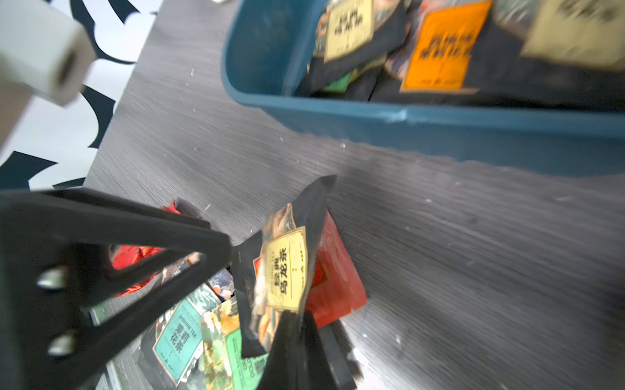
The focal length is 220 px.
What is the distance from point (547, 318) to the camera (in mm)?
96

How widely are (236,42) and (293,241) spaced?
14.4cm

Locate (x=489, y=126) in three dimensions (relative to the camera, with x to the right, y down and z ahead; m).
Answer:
(0.060, -0.021, 0.070)

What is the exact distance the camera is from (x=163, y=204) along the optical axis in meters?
0.280

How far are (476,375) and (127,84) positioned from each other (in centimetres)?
66.3

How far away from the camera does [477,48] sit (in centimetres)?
10.8

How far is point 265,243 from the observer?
135 millimetres

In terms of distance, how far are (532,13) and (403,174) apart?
86mm

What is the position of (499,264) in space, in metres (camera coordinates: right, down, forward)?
(0.098, 0.032, 0.108)

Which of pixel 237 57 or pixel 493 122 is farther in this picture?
pixel 237 57

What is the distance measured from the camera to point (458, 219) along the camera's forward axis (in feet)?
0.395

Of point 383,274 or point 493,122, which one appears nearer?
point 493,122

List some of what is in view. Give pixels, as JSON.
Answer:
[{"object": "storage box", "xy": [439, 135]}]

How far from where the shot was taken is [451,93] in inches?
4.43

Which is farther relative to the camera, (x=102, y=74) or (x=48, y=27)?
(x=102, y=74)

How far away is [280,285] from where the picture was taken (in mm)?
108

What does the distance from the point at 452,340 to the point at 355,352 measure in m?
0.053

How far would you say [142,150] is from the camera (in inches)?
13.76
